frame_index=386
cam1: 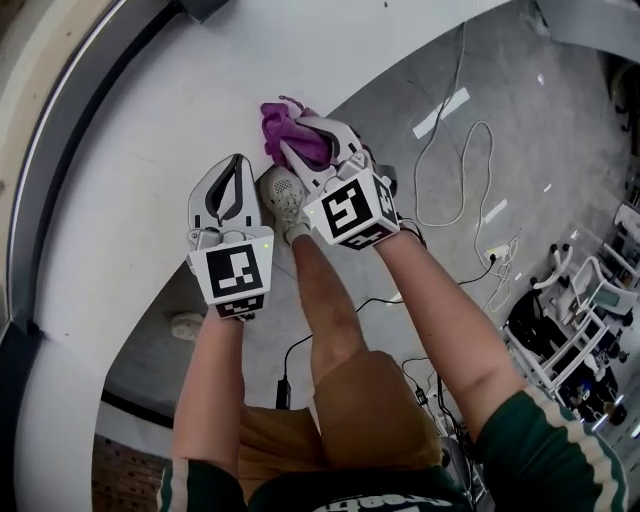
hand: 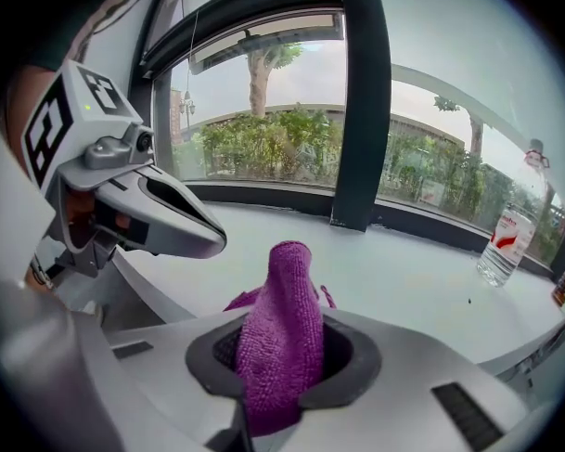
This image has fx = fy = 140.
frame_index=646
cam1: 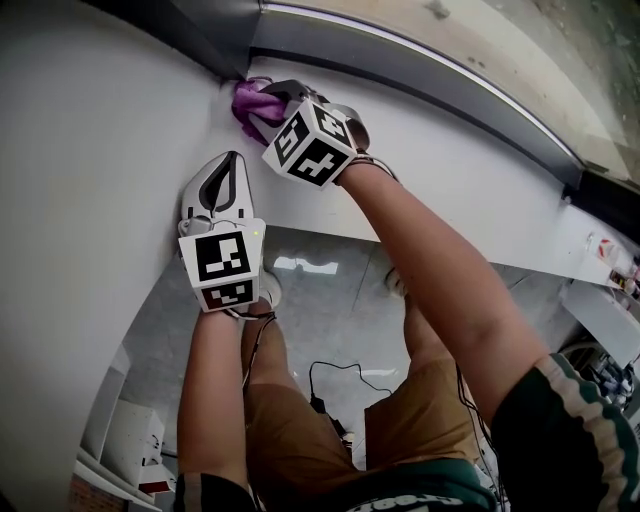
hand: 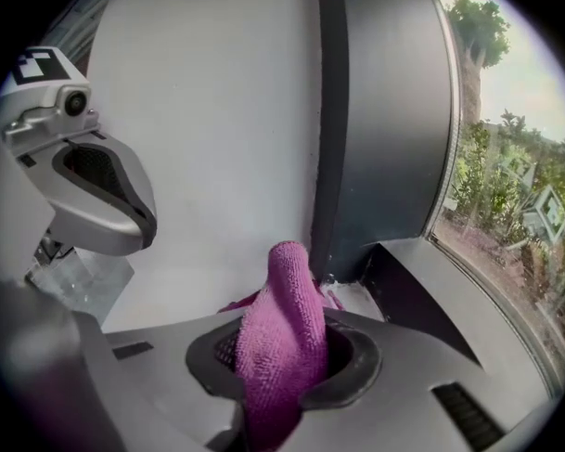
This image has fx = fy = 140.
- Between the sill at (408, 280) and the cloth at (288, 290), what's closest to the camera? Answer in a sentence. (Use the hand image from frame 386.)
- The nearer to the camera, of the sill at (408, 280) and the cloth at (288, 290), is the cloth.
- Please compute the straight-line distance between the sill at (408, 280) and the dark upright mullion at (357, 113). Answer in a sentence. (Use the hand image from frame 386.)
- In the real scene, the sill at (408, 280) and the dark upright mullion at (357, 113) are separated by 0.279 m, point to point.
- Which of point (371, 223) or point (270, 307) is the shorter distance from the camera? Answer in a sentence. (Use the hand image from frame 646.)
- Checking point (371, 223) against point (270, 307), the one with less depth is point (270, 307).
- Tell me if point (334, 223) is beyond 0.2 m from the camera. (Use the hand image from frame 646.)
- no
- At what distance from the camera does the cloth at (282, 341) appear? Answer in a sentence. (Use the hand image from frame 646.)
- From where the picture was taken, the cloth at (282, 341) is about 0.054 m away.
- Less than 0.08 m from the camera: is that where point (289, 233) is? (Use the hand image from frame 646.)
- no
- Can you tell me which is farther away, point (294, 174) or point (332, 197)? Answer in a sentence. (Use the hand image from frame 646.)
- Of point (294, 174) and point (332, 197), the one sitting further away is point (294, 174).
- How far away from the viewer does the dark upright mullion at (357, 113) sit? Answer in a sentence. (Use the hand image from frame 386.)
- Along the camera's viewing axis, the dark upright mullion at (357, 113) is 0.187 m out.
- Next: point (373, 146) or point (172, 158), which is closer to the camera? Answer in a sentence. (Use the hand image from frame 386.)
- Of point (373, 146) and point (172, 158), the lower depth value goes to point (373, 146).
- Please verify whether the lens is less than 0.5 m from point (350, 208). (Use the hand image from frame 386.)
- yes
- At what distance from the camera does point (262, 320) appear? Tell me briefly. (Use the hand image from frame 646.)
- The depth of point (262, 320) is 0.064 m.
